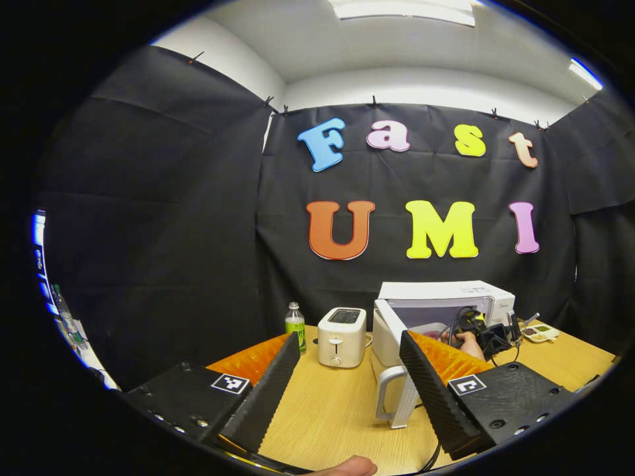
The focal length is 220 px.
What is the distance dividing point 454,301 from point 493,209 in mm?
657

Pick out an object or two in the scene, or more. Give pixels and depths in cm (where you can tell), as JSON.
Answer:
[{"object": "wooden table", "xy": [333, 403]}, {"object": "toaster", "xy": [342, 337], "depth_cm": 49.4}, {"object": "microwave", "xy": [458, 301], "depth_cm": 46.9}, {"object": "green-labelled bottle", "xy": [296, 327], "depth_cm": 58.4}]

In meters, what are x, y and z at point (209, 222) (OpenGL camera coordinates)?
(-0.468, 0.075, -0.821)

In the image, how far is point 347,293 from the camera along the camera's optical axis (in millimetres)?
934

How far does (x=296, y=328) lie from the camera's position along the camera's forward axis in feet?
1.917

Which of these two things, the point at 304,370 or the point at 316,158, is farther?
the point at 316,158

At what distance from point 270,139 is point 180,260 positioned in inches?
35.16

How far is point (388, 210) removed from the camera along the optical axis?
924 millimetres

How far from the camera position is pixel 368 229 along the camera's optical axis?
940 millimetres

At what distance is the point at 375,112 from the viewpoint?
987mm

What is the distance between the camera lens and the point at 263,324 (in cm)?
101.5

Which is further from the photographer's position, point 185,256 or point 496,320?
point 185,256

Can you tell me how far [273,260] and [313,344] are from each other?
0.529 meters

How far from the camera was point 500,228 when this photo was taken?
724mm

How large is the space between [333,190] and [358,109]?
61.2cm

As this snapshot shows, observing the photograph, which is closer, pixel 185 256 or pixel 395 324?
pixel 395 324

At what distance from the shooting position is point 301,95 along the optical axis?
146.6 centimetres

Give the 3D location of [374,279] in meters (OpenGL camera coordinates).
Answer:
(0.254, -0.213, -0.909)
